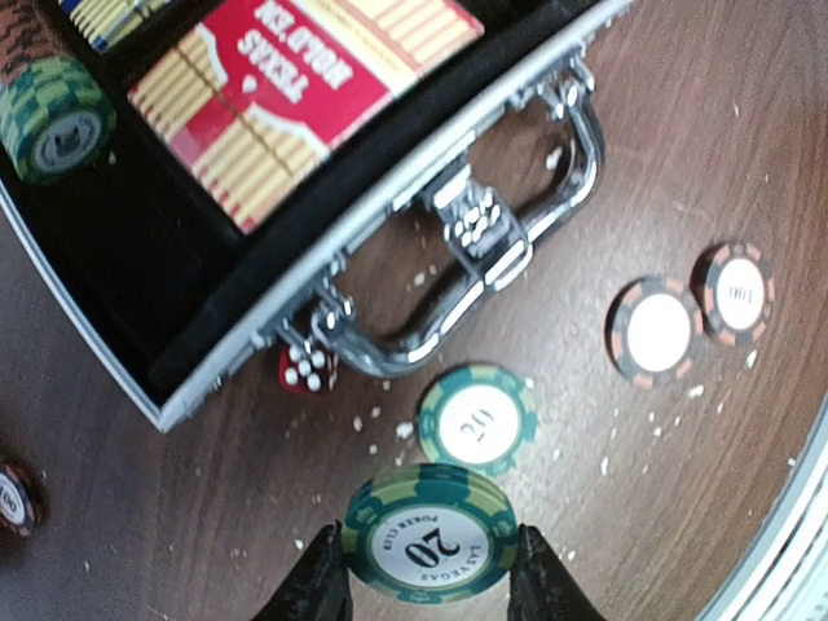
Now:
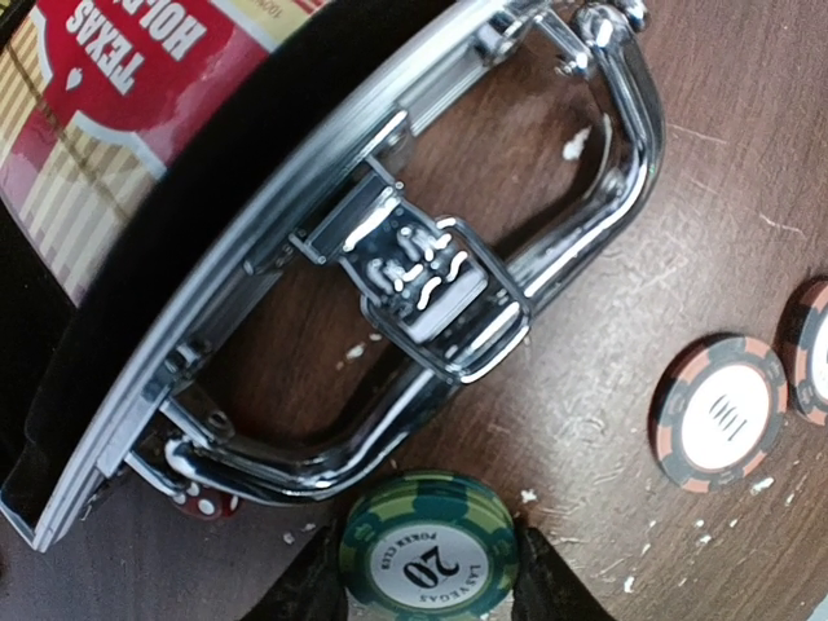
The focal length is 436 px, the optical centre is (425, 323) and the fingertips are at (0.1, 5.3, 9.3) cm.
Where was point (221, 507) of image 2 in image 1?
[325, 383]
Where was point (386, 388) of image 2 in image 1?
[438, 302]
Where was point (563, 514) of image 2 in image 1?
[553, 397]
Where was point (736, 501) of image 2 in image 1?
[677, 401]
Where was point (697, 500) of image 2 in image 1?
[647, 395]
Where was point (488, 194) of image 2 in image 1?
[502, 187]
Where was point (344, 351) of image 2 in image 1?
[412, 279]
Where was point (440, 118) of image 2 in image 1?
[477, 139]
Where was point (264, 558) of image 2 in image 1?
[335, 446]
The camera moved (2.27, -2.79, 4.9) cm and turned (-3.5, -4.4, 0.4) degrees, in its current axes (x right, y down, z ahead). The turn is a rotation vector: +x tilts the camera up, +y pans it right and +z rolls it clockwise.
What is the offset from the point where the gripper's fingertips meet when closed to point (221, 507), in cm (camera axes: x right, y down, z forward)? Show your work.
Same point in image 1: (325, 383)
Lens distortion: too large to triangulate
Estimated depth ~ 7.8 cm
Right of the camera ~ -4.2 cm
Down from the camera ~ 3.8 cm
Offset = (right, down, depth) - fingertips = (-4.2, 3.8, 7.8) - (0.1, 5.3, 9.3) = (-4.3, -1.5, -1.5) cm
Between the fingers? no
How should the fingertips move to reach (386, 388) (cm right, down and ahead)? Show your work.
Same point in image 1: (438, 302)
Lens distortion: small
Without the rotation = (438, 302) rotated by (3.5, 4.4, -0.4) degrees = (472, 275)
Shift in y = 275 - 388 = -113 px
Pixels from centre = 275 - 323 = -48 px
Depth = (focal length * move down - pixels from centre * move ahead) / shift = (436 * (-2.79) - (-48) * 4.9) / (-113) = (-1216.44 - (-235.2)) / (-113) = -981.24 / (-113) = 8.7 cm
Right of the camera = (x - centre x) * depth / focal length = (386 - 425) * 8.7 / 436 = -0.8 cm
Down from the camera = (y - centre y) * depth / focal length = (388 - 323) * 8.7 / 436 = 1.3 cm
Offset = (right, down, depth) - fingertips = (-0.8, 1.3, 8.7) - (0.1, 5.3, 9.3) = (-0.9, -4.0, -0.6) cm
Between the fingers? no
